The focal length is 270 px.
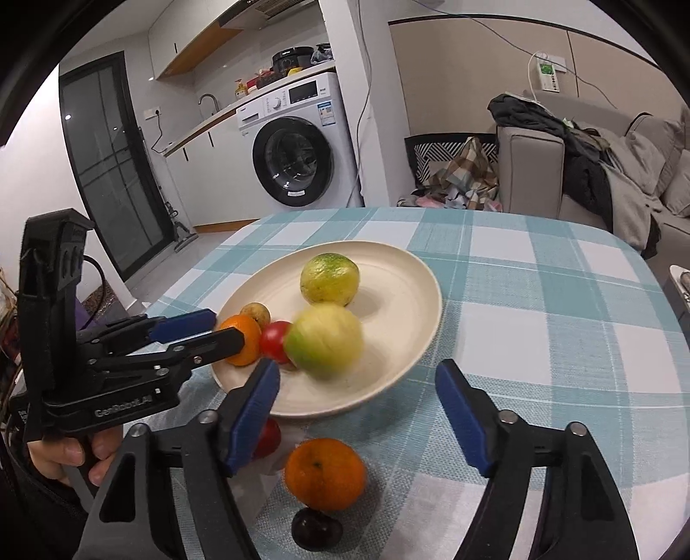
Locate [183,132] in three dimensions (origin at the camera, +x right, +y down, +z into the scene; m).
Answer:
(-1.548, -1.481, 1.621)

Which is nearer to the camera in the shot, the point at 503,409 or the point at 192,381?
the point at 503,409

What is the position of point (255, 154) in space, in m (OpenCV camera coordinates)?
(-0.524, -0.742, 1.136)

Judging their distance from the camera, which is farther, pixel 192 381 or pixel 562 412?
pixel 192 381

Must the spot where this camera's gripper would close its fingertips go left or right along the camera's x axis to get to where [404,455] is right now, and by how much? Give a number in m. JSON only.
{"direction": "right", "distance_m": 0.026}

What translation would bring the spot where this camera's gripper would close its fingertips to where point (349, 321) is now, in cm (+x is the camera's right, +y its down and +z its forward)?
(-0.6, -2.3, 3.2)

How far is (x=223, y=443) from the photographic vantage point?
61 millimetres

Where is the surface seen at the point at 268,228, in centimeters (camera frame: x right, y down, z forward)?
(-16.1, -12.6, 44.5)

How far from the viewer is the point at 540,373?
14.6 cm

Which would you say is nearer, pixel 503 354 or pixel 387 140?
pixel 503 354

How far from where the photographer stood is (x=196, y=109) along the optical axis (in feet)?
5.310

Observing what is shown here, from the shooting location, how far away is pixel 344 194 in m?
1.164

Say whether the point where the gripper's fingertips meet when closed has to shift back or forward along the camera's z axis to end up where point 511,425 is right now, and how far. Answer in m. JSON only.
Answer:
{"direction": "back", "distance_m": 0.062}

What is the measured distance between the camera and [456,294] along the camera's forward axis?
225mm

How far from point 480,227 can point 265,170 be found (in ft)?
4.019

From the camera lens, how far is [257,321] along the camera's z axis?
0.207 m

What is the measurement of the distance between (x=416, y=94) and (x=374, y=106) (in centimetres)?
50.3

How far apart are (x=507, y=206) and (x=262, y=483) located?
0.958 m

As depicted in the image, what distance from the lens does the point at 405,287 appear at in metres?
0.232

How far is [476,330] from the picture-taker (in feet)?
0.620

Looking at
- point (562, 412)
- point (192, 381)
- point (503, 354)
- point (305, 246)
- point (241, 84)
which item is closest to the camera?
point (562, 412)

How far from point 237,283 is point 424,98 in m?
1.471

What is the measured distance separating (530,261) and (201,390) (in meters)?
0.346

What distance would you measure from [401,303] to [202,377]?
19.2 centimetres

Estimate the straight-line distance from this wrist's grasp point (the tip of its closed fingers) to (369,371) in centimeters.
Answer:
5.1

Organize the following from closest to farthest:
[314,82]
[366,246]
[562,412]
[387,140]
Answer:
1. [562,412]
2. [366,246]
3. [314,82]
4. [387,140]

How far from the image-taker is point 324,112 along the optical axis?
91.3 cm
